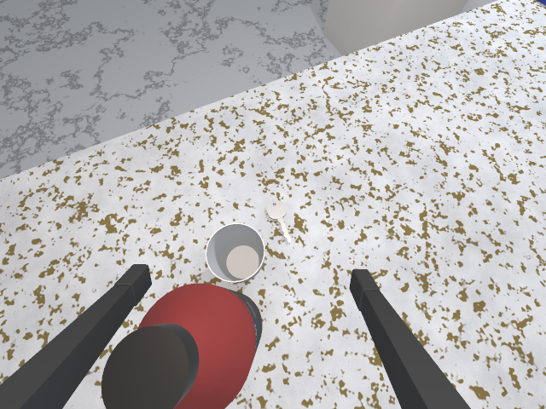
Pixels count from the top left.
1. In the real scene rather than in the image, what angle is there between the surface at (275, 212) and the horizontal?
roughly 0 deg
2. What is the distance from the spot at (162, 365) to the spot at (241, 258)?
roughly 18.2 cm
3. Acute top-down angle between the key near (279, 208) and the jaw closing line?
roughly 69 deg
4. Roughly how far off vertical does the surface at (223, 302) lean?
roughly 31 deg
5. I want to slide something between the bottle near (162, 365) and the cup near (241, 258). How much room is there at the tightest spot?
roughly 0.6 cm
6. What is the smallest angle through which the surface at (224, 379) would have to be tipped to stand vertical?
roughly 31 deg
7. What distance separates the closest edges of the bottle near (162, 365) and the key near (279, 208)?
roughly 7.3 cm
